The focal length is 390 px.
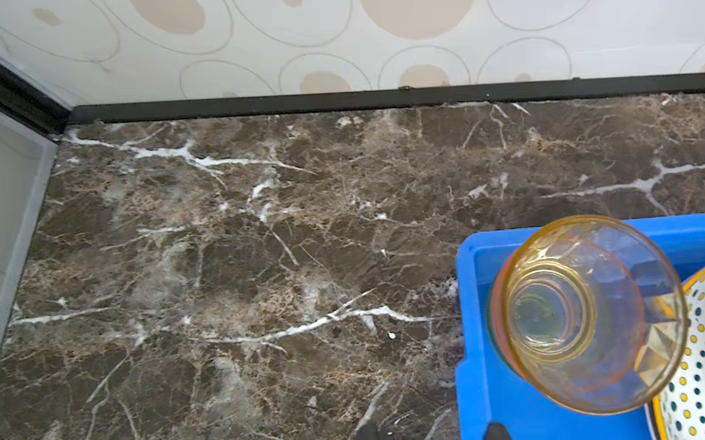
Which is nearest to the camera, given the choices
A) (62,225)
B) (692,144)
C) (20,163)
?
(692,144)

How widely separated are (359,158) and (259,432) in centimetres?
24.7

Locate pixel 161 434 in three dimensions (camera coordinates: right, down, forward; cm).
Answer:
(-15.5, 16.9, 36.5)

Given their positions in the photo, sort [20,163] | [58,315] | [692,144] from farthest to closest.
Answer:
1. [20,163]
2. [58,315]
3. [692,144]

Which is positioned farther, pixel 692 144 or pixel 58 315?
pixel 58 315

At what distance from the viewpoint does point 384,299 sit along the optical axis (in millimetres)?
356

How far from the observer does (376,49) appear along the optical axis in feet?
1.338

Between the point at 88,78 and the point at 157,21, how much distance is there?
134mm

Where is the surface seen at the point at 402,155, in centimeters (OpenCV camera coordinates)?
(5.4, -6.1, 39.8)

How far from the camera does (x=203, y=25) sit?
406mm

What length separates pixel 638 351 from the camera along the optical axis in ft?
0.508

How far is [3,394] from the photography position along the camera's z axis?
0.410 meters

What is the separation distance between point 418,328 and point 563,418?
0.446ft

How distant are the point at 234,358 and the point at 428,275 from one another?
185mm

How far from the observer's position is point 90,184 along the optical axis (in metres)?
0.466

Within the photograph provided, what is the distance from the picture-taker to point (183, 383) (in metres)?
0.375

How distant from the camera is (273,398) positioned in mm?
352

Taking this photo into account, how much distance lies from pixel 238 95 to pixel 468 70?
0.264m

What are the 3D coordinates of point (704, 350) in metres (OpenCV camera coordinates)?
(0.264, 0.092, 0.248)

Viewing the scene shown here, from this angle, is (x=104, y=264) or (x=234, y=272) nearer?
(x=234, y=272)

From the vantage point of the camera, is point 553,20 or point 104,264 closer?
point 553,20

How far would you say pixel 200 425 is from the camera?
36.0 centimetres

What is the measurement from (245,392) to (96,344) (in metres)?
0.148
